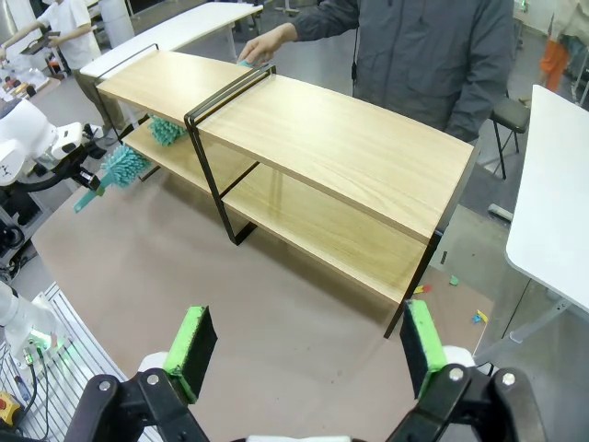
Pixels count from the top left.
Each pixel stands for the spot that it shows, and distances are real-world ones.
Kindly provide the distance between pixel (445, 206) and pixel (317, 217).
10.5 inches.
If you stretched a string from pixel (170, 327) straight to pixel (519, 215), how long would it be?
36.4 inches.
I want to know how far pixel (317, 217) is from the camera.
23.9 inches.
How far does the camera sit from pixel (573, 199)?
31.1 inches.
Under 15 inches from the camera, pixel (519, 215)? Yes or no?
No.
